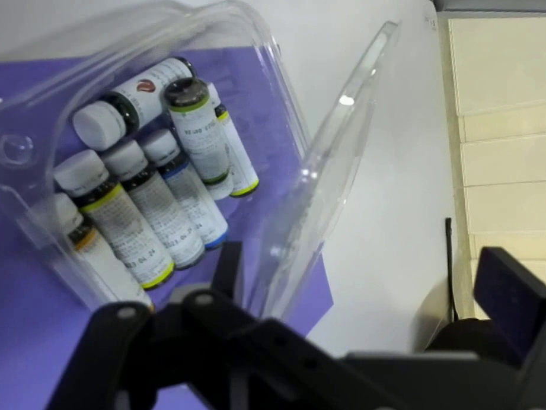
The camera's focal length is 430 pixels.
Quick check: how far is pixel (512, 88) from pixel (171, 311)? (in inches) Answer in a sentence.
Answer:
Taking depth into account, pixel (512, 88) and pixel (171, 311) are 164.5in apart.
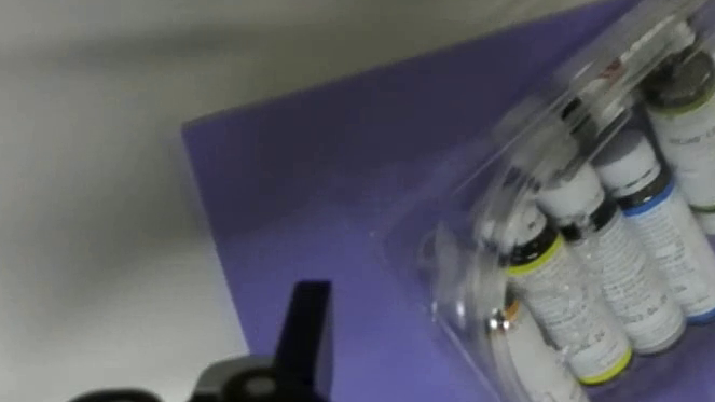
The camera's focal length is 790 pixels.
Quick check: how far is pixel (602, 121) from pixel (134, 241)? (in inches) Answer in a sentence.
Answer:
Taking depth into account, pixel (602, 121) and pixel (134, 241) are 6.0in apart.
